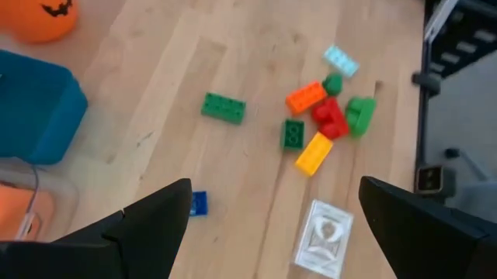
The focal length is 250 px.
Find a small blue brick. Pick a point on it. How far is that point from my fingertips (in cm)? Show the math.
Where the fingertips would meet: at (273, 186), depth ≈ 11.0 cm
Small blue brick: at (199, 203), depth ≈ 33.4 cm
Forward = object depth - fingertip depth = 33.4 - 11.0 = 22.4 cm
Right of the fingertips ≈ -7.8 cm
Down from the fingertips ≈ 6.3 cm
Distance = √(forward² + right² + down²) = √(22.4² + (-7.8)² + 6.3²) = 24.5 cm
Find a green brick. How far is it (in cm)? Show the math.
Location: (224, 107)
Edge pixels: (203, 102), (243, 114)
Apparent span = √((243 - 203)² + (114 - 102)²) = 42 px
Actual span ≈ 6.3 cm
Depth = focal length × actual span / apparent span = 250 × 6.3 / 42 = 37.5 cm
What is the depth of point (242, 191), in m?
0.37
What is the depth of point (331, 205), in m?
0.39
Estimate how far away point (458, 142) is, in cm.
150.6
